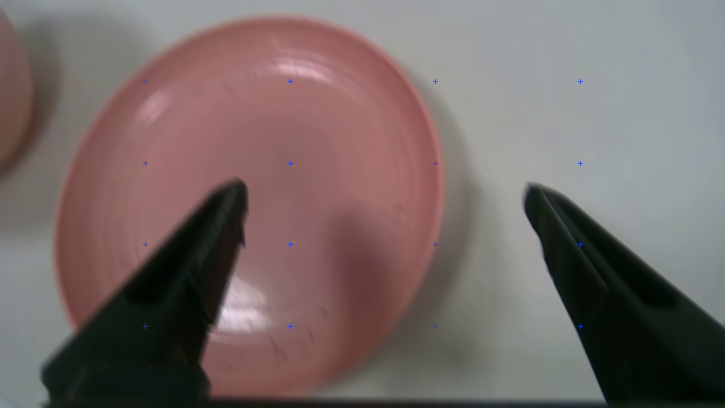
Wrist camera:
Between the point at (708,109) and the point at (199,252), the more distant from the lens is the point at (708,109).
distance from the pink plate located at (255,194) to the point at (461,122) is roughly 114mm
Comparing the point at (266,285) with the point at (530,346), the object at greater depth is the point at (266,285).
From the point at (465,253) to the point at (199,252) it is 120mm.
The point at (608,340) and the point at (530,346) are 81mm apart.
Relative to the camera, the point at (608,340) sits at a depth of 81mm.
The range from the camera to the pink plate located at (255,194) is 197mm.
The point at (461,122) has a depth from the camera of 192mm.
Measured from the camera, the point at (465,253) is 171mm away.
